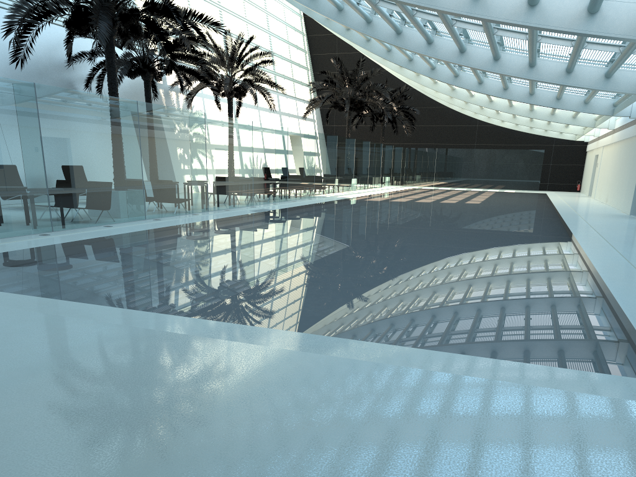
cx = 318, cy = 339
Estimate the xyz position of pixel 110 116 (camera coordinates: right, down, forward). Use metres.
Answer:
(-4.42, -4.75, 11.54)

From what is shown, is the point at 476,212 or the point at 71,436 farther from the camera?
the point at 476,212

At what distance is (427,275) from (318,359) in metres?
3.91

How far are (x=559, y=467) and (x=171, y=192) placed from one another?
13015 millimetres

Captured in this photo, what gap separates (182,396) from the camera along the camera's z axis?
10.9 feet

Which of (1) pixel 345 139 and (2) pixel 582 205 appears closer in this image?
(2) pixel 582 205

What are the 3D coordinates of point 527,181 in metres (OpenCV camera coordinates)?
(14.15, -10.68, 36.55)

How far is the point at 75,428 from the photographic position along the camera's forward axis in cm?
291

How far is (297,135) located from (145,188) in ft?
31.1

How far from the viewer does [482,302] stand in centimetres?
607

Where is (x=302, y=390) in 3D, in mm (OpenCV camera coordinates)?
(-97, 331, 3463)

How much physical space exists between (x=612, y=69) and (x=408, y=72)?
51.4 ft

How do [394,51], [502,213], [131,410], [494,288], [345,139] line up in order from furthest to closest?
1. [345,139]
2. [394,51]
3. [502,213]
4. [494,288]
5. [131,410]

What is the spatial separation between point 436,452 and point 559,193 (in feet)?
118

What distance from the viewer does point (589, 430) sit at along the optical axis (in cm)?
303

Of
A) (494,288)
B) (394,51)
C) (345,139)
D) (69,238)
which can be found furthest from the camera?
(345,139)

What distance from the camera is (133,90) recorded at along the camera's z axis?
21.8 metres

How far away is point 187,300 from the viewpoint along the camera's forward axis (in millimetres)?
5798

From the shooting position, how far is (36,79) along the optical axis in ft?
57.4

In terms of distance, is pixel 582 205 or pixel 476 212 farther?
pixel 582 205

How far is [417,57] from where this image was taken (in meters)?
21.0

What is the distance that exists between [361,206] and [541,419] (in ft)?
57.1

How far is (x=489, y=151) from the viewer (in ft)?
121
